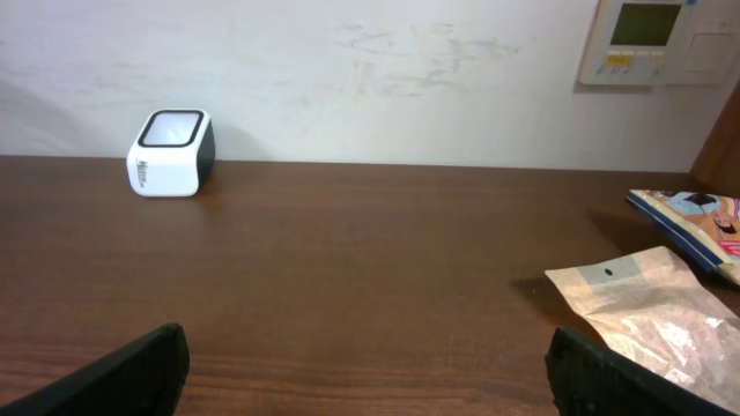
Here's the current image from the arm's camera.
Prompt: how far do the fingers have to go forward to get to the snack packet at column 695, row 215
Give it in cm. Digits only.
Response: 26.1

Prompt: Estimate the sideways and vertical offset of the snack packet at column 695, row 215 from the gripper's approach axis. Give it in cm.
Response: 32.3 to the right, then 8.9 down

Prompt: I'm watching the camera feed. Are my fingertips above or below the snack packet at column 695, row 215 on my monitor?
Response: below

